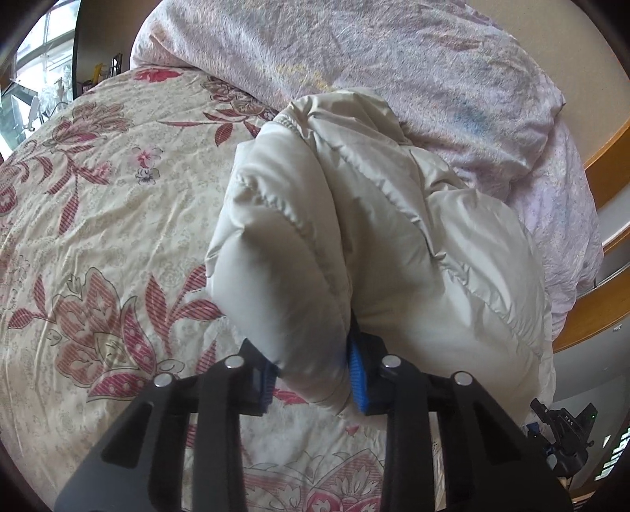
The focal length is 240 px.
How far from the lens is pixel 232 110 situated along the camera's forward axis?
0.217 m

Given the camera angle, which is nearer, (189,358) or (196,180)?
(189,358)

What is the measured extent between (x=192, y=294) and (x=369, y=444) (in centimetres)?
15.7

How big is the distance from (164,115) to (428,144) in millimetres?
288

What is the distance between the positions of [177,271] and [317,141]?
0.113 m

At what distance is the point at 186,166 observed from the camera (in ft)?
0.535

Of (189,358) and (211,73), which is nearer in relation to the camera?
(189,358)

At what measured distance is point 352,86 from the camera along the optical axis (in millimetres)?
212

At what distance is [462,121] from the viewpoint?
22.4 cm

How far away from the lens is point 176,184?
0.153 metres

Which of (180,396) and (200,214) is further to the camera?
(200,214)

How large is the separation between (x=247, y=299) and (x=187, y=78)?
1.012 feet

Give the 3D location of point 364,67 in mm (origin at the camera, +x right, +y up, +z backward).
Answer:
(58, 217, -209)

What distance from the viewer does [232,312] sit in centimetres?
8.3

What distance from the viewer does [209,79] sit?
0.229 m

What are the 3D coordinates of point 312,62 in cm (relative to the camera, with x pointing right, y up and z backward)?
(-0.1, 21.2, -20.0)

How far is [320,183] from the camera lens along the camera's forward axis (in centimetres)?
11.4

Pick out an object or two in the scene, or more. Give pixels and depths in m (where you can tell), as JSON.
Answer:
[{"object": "crumpled pale lilac duvet", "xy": [393, 71], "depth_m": 0.207}, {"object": "floral bedspread", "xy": [99, 204]}, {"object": "puffy off-white quilted jacket", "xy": [354, 221]}]
